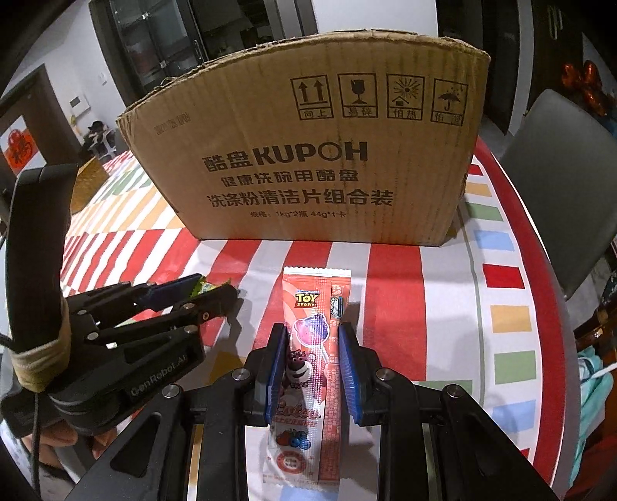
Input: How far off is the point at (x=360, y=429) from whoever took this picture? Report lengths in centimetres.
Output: About 11 cm
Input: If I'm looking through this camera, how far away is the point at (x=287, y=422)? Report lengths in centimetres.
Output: About 9 cm
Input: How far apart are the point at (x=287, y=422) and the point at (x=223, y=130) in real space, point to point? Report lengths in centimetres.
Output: About 15 cm
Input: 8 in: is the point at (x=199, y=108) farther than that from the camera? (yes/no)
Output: No
